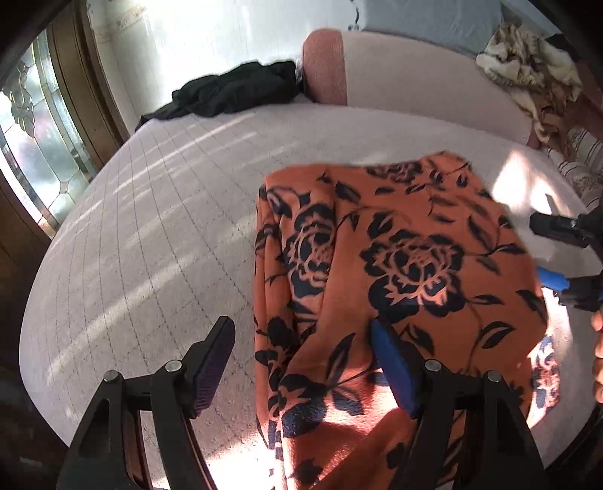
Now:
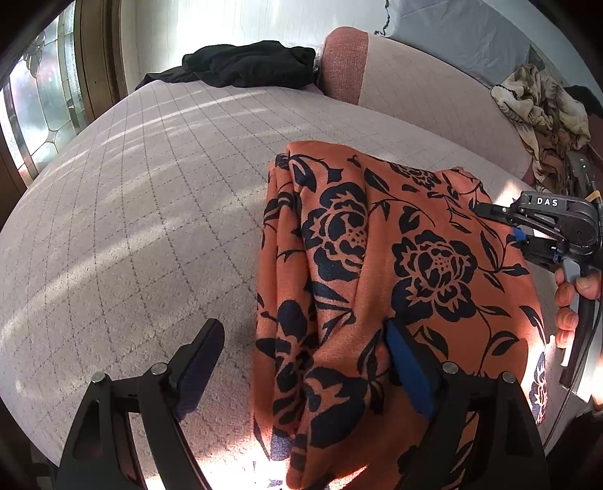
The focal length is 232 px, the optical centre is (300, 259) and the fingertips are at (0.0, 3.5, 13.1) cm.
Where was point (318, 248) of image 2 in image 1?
[294, 270]
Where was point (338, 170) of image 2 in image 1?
[306, 195]
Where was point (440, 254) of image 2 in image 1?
[417, 249]
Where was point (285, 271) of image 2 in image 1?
[271, 294]
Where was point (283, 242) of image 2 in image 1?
[268, 269]
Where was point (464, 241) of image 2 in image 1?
[446, 231]
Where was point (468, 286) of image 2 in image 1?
[458, 275]
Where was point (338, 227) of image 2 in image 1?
[306, 248]
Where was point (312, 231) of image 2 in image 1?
[289, 255]
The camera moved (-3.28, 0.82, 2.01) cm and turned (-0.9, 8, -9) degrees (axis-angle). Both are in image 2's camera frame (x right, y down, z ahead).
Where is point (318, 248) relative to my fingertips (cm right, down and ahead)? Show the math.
In image 1: (294, 270)
Lens distortion: small
Corrected for the turn = (294, 270) rotated by (0.9, -8, 9) degrees = (260, 263)
Parallax in x = 260 − 318 = -58 px
Pixels from centre = 260 − 300 = -40 px
Depth = (focal length × move right − pixels from centre × move ahead) / parallax = (232 × (-3.28) − (-40) × 2.01) / (-58) = (-760.96 − (-80.4)) / (-58) = -680.56 / (-58) = 11.7 cm
Right of the camera = (x − centre x) × depth / focal length = (318 − 300) × 11.7 / 232 = 0.9 cm
Down from the camera = (y − centre y) × depth / focal length = (248 − 259) × 11.7 / 232 = -0.6 cm
Offset = (right, down, depth) − fingertips = (0.9, -0.6, 11.7) − (0.0, 3.5, 13.1) = (0.9, -4.1, -1.4) cm
Between the fingers? no
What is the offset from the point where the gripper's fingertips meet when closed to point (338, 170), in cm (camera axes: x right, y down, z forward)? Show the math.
In image 1: (306, 195)
Lens distortion: small
Corrected for the turn = (306, 195) rotated by (0.9, -8, 9) degrees = (284, 190)
Parallax in x = 284 − 338 = -54 px
Pixels from centre = 284 − 300 = -16 px
Depth = (focal length × move right − pixels from centre × move ahead) / parallax = (232 × (-3.28) − (-16) × 2.01) / (-54) = (-760.96 − (-32.16)) / (-54) = -728.8 / (-54) = 13.5 cm
Right of the camera ≈ 2.3 cm
Down from the camera ≈ -5.5 cm
Offset = (right, down, depth) − fingertips = (2.3, -5.5, 13.5) − (0.0, 3.5, 13.1) = (2.3, -9.0, 0.4) cm
Between the fingers? no
